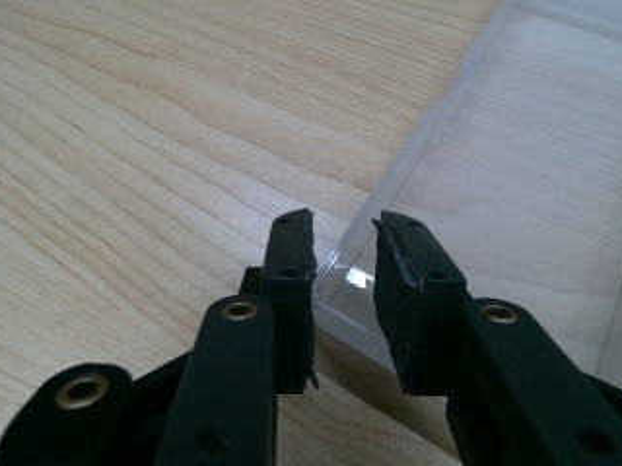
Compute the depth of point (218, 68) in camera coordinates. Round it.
Close to 16 cm.
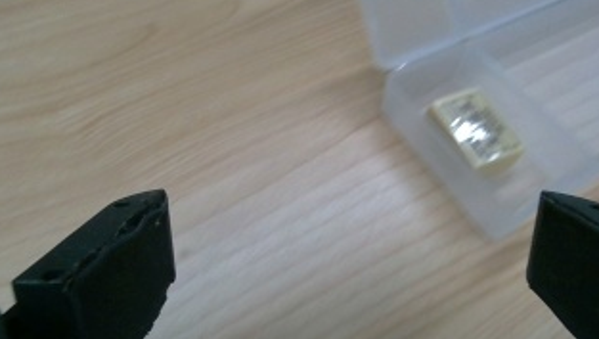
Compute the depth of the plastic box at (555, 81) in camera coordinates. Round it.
Close to 19 cm.
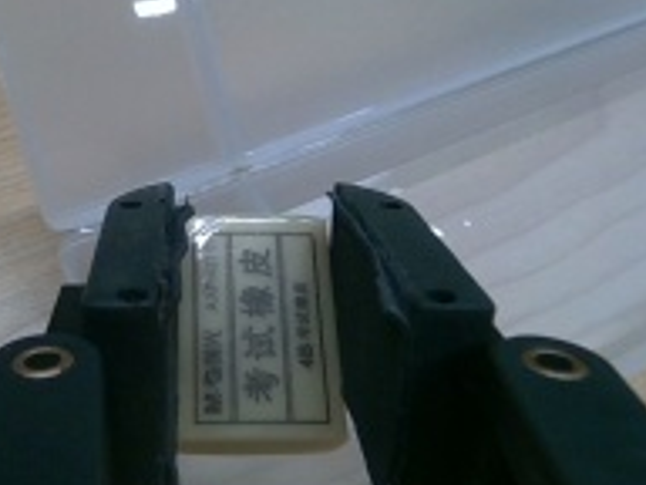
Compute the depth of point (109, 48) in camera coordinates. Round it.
Close to 13 cm.
